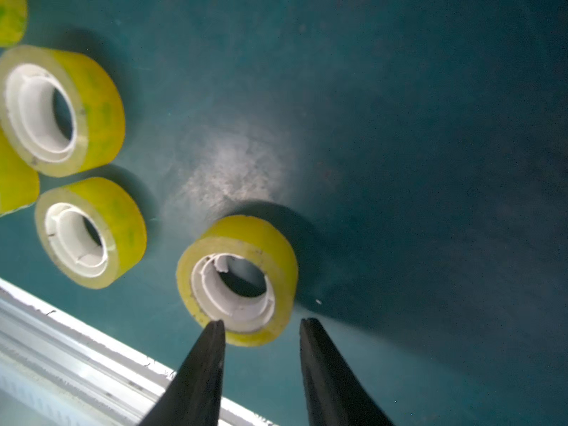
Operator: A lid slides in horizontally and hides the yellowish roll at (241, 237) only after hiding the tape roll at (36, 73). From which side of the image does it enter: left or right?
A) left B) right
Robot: A
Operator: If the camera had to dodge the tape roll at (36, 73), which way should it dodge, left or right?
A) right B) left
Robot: A
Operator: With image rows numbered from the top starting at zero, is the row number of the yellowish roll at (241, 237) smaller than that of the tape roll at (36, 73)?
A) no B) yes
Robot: A
